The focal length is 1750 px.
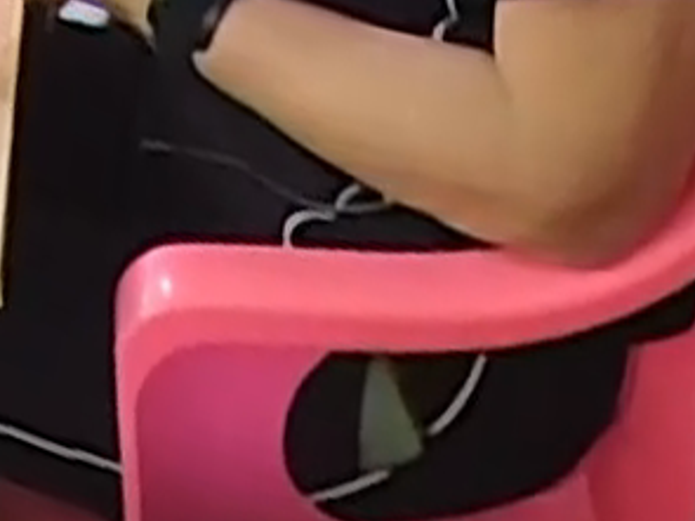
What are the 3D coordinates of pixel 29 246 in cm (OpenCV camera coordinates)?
(-18.8, -0.8, 102.6)

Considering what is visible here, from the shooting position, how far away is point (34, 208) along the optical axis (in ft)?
3.28

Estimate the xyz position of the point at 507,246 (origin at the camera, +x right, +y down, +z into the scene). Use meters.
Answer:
(0.069, -0.006, 0.767)

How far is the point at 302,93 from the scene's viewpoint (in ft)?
2.61

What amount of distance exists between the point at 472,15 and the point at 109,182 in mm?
248

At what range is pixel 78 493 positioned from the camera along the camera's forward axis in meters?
0.88

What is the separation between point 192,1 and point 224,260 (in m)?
0.13

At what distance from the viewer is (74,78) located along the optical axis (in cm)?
92.3

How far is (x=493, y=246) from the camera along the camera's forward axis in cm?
77.4

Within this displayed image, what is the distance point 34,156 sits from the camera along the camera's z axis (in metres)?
0.98

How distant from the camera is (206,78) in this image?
2.743 feet

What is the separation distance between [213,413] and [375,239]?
111mm

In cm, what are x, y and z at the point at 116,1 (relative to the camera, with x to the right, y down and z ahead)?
(-11.1, -12.5, 83.5)

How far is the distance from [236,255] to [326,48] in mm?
101

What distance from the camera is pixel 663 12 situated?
0.71 m

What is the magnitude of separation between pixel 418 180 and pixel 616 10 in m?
0.11

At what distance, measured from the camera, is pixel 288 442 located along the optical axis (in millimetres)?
832
